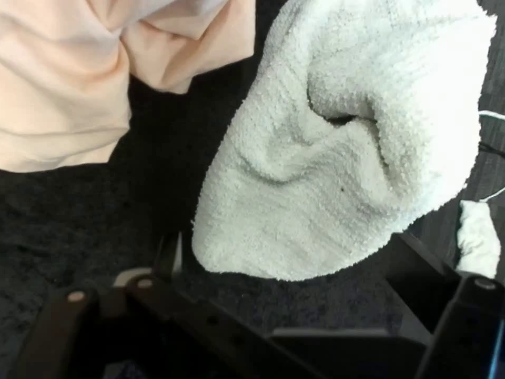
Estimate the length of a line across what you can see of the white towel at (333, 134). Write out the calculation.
Physical size ≈ 13.5 cm
Edges: (232, 120), (476, 154)
Size in pixels = √((476 - 232)² + (154 - 120)²) = 246 px
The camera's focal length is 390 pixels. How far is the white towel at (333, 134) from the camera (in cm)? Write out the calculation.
Depth = focal length · physical size / size in pixels = 390 · 13.5 / 246 = 21.4 cm
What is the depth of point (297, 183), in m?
0.230
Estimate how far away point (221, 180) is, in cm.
22.8
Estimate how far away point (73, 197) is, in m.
0.233
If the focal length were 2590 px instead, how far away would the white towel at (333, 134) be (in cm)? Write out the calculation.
Depth = focal length · physical size / size in pixels = 2590 · 13.5 / 246 = 142.1 cm
